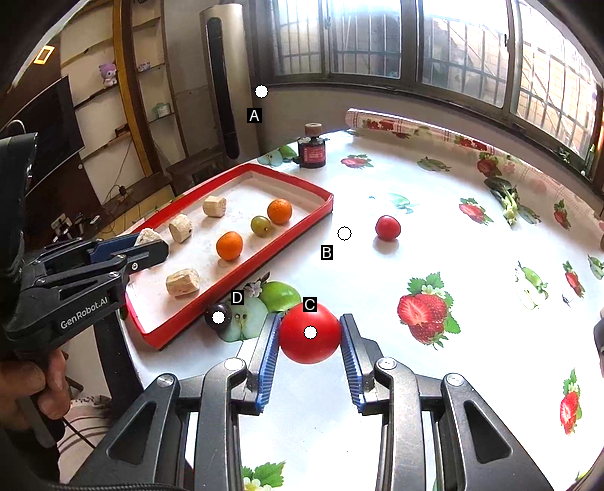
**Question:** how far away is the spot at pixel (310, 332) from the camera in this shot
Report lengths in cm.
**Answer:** 10.7 centimetres

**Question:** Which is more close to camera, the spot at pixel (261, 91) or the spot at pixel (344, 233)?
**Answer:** The spot at pixel (344, 233)

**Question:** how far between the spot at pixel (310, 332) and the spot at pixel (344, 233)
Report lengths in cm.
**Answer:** 21.7 centimetres

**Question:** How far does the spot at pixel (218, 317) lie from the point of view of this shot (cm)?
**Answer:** 20.3 centimetres

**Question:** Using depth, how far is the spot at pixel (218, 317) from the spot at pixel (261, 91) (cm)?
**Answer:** 220.0 centimetres

